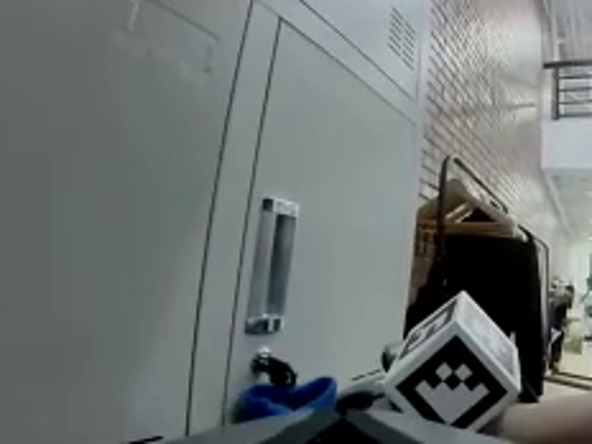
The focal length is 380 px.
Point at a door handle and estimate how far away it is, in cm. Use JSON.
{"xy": [276, 215], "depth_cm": 30.0}
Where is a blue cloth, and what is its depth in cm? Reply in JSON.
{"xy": [261, 401], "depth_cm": 26.9}
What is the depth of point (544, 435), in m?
0.22
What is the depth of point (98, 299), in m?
0.19
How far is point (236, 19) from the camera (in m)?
0.26
